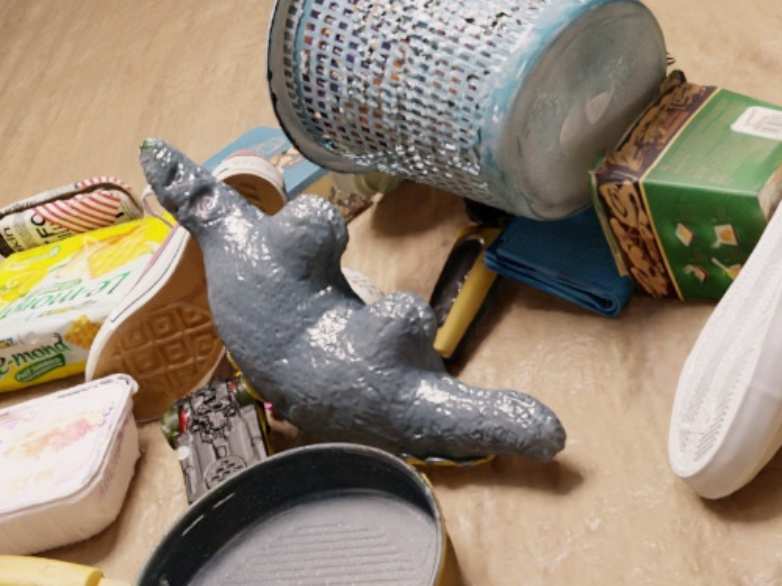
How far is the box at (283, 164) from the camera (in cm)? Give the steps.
Opposite edges: (218, 150), (370, 205)
Real size ~ 14.4 cm
Size in the image = sqrt((370 - 218)**2 + (205 - 150)**2) = 162 px
Focal length ~ 1440 px
Distance = focal length * real size / size in the image = 1440 * 14.4 / 162 = 128.0 cm
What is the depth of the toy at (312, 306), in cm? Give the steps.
Opposite edges: (145, 140), (487, 457)
Real size ~ 30.1 cm
Size in the image = sqrt((487 - 145)**2 + (457 - 140)**2) = 466 px
Distance = focal length * real size / size in the image = 1440 * 30.1 / 466 = 93.0 cm
